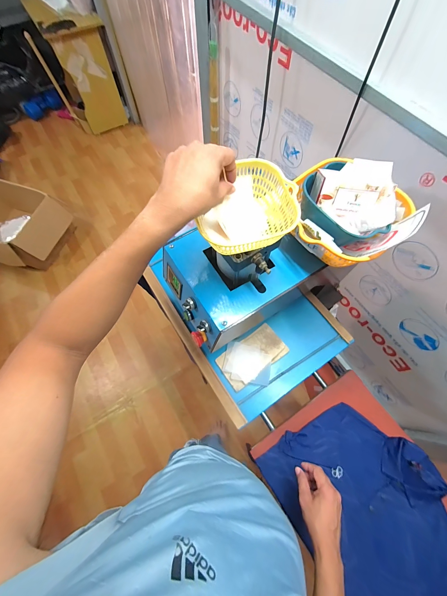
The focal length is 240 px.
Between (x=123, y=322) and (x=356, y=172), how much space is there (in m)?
1.531

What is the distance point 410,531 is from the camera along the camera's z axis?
583mm

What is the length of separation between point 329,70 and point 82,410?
70.82 inches

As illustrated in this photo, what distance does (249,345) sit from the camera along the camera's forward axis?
0.660 metres

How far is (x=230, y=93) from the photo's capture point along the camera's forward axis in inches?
41.93

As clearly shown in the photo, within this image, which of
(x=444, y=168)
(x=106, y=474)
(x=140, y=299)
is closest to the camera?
(x=444, y=168)

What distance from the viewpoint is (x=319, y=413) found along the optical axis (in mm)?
697

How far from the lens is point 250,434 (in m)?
1.257

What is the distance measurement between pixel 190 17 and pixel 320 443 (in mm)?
1709

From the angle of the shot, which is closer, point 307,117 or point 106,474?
point 307,117

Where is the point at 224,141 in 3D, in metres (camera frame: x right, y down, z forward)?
(0.003, -0.824, 1.265)

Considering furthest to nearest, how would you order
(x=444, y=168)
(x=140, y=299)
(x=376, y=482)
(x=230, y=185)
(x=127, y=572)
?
(x=140, y=299)
(x=376, y=482)
(x=444, y=168)
(x=230, y=185)
(x=127, y=572)

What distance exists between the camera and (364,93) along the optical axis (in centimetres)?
58.8

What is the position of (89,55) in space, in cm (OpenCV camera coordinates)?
(-108.2, -195.7, 193.5)

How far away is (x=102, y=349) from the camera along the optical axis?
1.532 meters

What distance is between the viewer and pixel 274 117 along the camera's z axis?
914 mm

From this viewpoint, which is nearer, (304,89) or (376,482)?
(376,482)

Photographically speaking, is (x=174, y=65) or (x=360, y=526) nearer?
(x=360, y=526)

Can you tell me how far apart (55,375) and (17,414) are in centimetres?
5.1

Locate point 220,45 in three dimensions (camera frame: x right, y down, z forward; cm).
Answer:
(-1.3, -99.7, 94.9)

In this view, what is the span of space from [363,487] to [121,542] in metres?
0.682

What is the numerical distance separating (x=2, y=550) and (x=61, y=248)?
6.564ft

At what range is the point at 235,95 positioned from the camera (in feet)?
3.448
